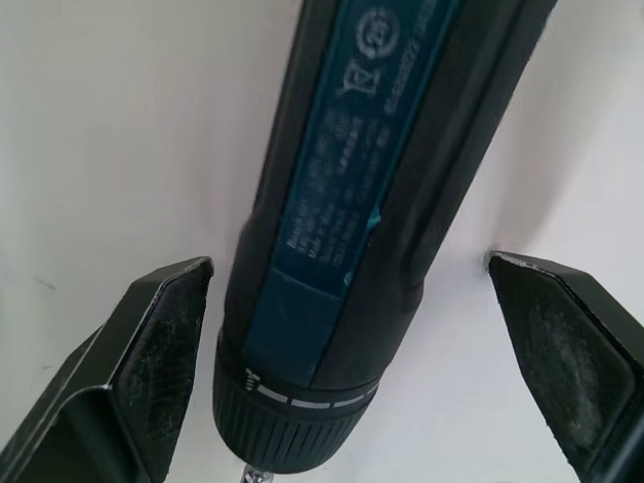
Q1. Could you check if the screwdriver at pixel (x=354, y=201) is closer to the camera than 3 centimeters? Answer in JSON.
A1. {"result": false}

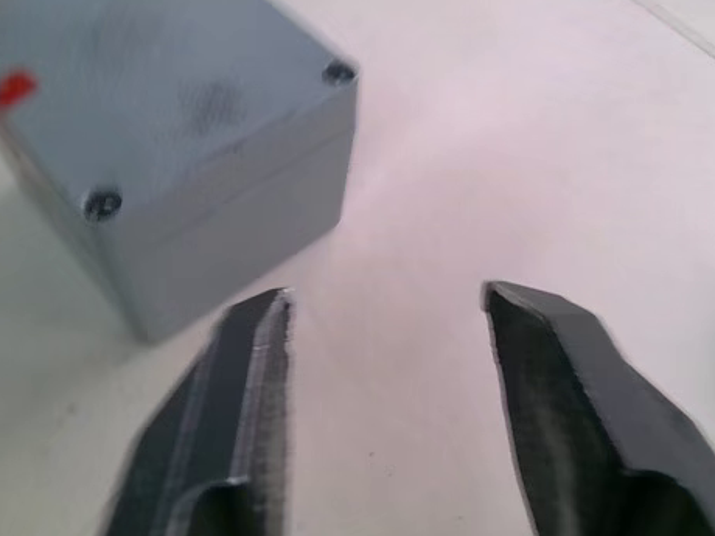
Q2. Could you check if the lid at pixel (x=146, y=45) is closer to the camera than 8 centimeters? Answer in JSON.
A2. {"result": false}

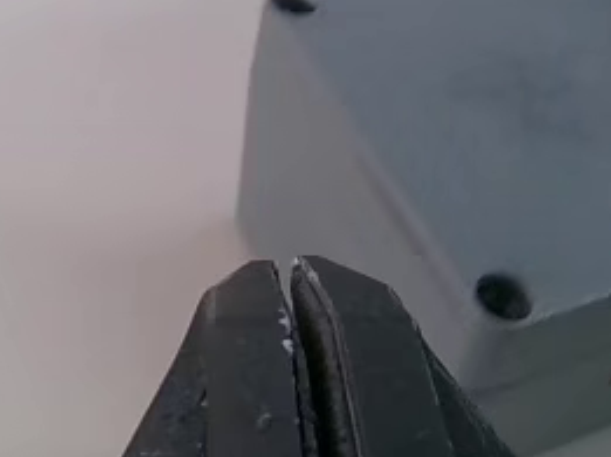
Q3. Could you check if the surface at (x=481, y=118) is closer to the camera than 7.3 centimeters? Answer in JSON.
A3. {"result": false}

